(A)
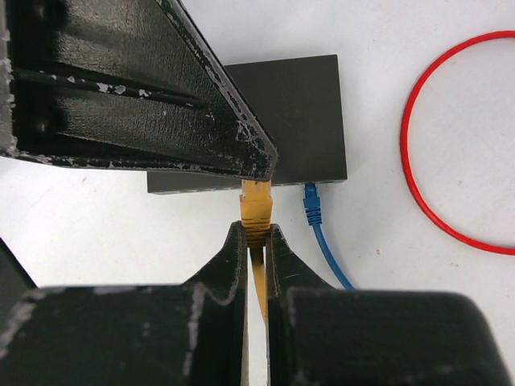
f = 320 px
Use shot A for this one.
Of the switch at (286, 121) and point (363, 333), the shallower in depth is point (363, 333).
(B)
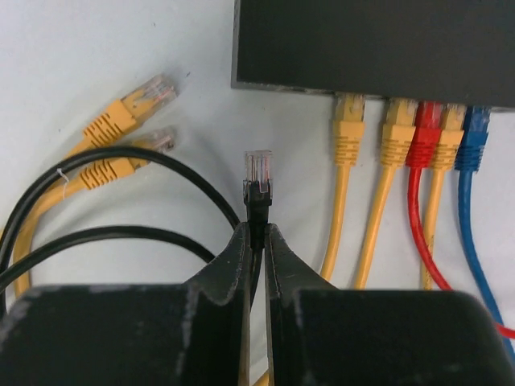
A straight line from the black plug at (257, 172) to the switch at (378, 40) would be 0.080 meters long.
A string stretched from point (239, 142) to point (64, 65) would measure 0.085 meters.
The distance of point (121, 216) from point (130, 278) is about 0.033 meters.
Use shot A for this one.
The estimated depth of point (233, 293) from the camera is 0.071 meters.
